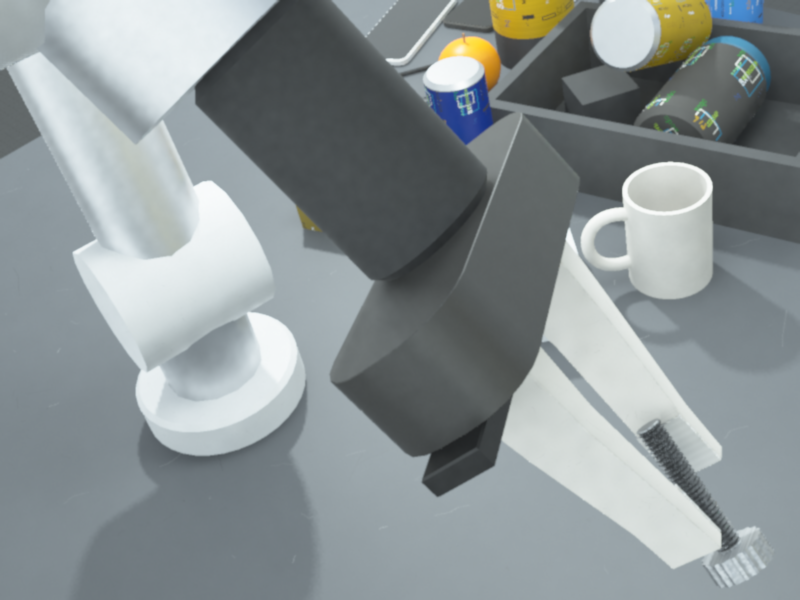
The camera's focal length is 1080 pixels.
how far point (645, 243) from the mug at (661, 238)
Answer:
That's roughly 1.5cm.
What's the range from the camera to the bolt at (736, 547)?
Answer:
The depth is 30.4cm.
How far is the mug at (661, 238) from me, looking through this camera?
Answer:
Roughly 81.8cm.
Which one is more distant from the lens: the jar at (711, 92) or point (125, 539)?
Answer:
the jar at (711, 92)
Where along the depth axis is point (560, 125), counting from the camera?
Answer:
Looks like 94.4cm.
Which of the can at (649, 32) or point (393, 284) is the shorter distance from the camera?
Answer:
That's point (393, 284).
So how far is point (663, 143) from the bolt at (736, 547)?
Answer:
Looks like 63.2cm.
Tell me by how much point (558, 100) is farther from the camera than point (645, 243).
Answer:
25.8cm more distance.
